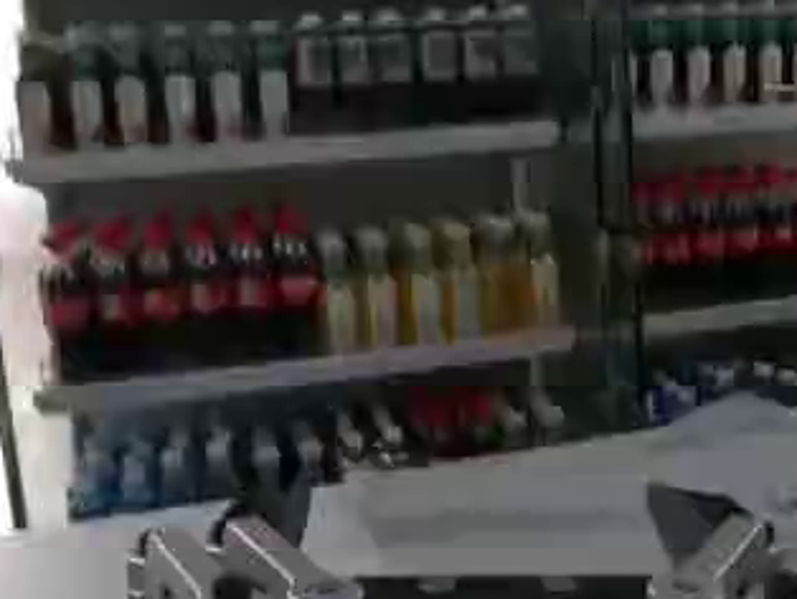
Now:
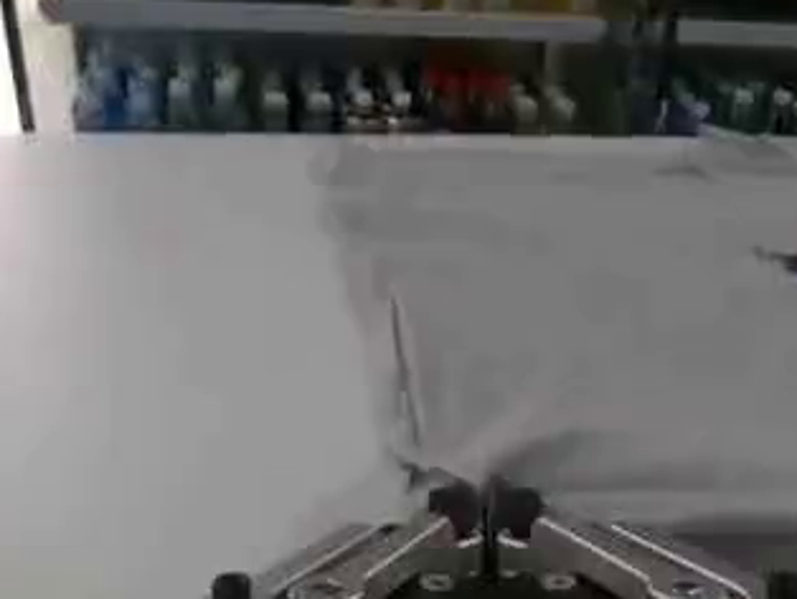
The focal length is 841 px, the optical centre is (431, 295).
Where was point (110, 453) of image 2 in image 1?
out of view
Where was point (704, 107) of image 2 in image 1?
[690, 391]
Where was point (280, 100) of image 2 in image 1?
[272, 454]
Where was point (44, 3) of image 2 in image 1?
[40, 400]
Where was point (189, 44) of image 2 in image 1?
[180, 414]
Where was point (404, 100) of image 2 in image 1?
[395, 435]
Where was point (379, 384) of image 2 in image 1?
out of view
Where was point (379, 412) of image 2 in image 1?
out of view
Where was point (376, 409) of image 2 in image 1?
out of view
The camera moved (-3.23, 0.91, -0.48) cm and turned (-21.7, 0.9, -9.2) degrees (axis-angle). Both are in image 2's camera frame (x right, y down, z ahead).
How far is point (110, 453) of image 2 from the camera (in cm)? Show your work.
Match in image 1: out of view, so can't triangulate
Estimated depth ≈ 33.8 cm
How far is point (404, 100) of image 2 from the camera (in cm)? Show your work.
Match in image 1: (395, 435)
Lens distortion: small
Without the rotation = (395, 435) rotated by (21.7, -0.9, 9.2) degrees = (385, 105)
Parallax in x = 385 − 404 = -19 px
Pixels from centre = 385 − 431 = -46 px
Depth = (focal length × move right − pixels from centre × move ahead) ÷ parallax = (841 × (-3.23) − (-46) × (-0.48)) ÷ (-19) = (-2716.43 − 22.08) ÷ (-19) = -2738.51 ÷ (-19) = 144.1 cm
